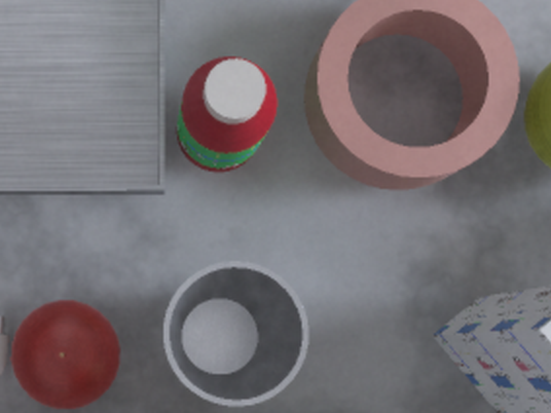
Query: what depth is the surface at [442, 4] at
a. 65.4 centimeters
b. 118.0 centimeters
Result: a
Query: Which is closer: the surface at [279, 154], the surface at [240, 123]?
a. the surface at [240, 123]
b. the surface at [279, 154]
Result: a
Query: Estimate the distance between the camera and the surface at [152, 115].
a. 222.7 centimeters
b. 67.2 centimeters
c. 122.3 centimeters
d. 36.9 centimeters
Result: b
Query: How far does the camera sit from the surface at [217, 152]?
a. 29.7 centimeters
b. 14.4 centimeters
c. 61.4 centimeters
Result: c
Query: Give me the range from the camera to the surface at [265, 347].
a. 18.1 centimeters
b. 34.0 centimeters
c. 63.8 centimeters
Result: c
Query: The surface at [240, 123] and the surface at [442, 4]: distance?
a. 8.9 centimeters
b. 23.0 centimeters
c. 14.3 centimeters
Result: c
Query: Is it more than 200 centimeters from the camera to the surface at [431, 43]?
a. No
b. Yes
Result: a
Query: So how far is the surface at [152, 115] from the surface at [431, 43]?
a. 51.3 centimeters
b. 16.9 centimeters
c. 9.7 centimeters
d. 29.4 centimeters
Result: b
